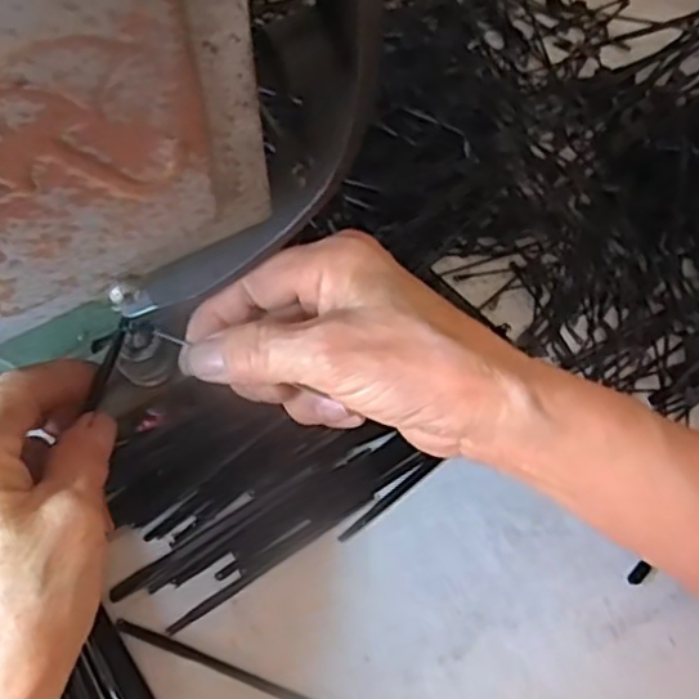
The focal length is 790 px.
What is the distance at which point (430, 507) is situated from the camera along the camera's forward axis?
328 mm

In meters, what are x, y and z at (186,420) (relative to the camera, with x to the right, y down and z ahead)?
(-0.071, 0.031, 0.341)

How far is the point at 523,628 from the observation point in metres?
0.315

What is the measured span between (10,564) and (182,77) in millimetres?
139

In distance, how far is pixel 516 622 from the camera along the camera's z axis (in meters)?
0.316

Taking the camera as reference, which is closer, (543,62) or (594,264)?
(594,264)

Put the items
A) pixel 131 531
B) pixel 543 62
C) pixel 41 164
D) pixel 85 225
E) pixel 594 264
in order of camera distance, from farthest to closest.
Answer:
pixel 543 62
pixel 594 264
pixel 131 531
pixel 85 225
pixel 41 164

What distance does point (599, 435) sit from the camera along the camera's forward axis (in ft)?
0.840

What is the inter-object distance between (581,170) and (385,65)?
111 mm

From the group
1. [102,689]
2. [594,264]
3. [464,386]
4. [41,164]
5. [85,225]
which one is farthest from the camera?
[594,264]

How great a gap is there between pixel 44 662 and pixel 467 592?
0.170 m

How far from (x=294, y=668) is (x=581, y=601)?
0.119 metres

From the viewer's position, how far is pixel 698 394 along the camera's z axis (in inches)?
14.00

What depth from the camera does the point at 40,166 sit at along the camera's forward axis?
0.511 ft

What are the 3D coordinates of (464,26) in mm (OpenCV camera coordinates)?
(61, -173, 441)

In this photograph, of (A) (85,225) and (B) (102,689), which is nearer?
(A) (85,225)

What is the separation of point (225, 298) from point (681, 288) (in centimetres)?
21.8

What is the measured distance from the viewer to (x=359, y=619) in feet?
1.037

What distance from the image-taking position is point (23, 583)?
0.700ft

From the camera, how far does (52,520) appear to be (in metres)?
0.225

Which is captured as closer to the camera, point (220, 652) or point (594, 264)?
point (220, 652)

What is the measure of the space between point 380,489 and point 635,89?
9.75 inches

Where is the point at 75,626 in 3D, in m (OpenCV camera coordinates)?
(-0.079, 0.080, 0.222)
